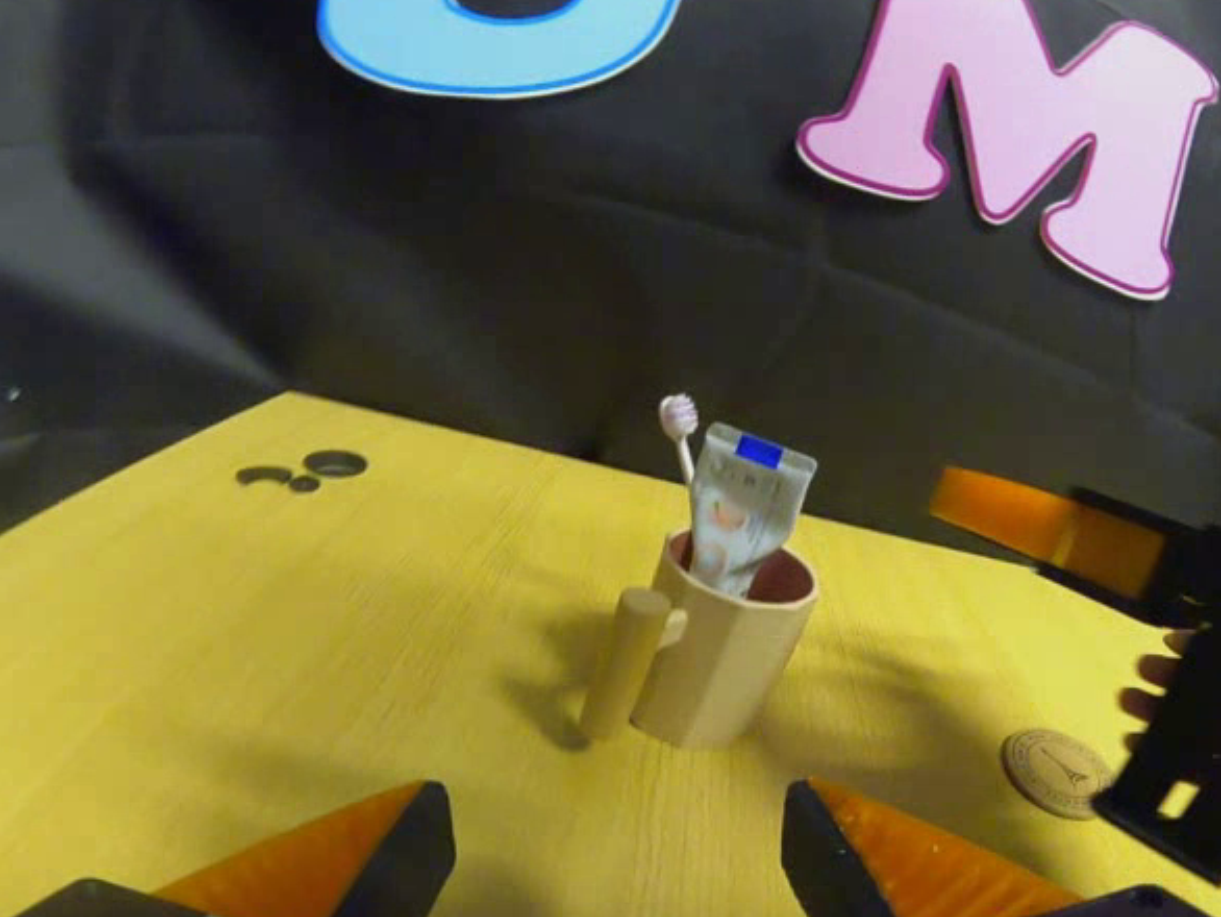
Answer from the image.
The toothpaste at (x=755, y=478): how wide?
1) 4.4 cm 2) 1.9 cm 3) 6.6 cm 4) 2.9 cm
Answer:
1
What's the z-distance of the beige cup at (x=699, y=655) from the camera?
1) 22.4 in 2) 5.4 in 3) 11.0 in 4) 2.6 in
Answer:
3
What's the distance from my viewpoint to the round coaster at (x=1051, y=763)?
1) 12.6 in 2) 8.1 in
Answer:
1
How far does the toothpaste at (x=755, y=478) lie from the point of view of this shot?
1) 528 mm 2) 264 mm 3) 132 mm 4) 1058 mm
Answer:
2
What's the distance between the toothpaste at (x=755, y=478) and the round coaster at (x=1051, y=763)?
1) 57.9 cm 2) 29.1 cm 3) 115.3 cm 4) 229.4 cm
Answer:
2
